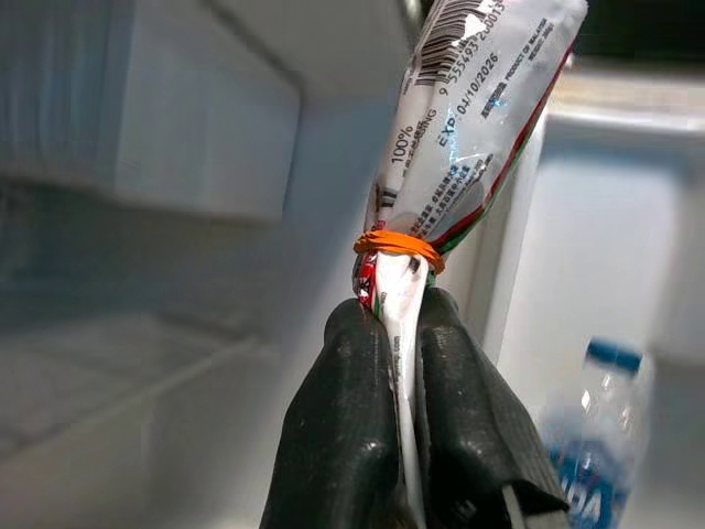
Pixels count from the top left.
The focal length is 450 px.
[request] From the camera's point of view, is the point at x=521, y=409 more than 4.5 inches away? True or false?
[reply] false
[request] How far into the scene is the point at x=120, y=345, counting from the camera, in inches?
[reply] 13.6 inches
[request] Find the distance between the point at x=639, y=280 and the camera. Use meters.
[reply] 0.324 meters
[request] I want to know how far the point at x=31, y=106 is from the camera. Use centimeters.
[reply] 20.3 centimeters
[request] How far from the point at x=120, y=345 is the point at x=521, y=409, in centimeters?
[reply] 35.0 centimeters
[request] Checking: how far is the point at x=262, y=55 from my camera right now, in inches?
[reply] 11.0 inches
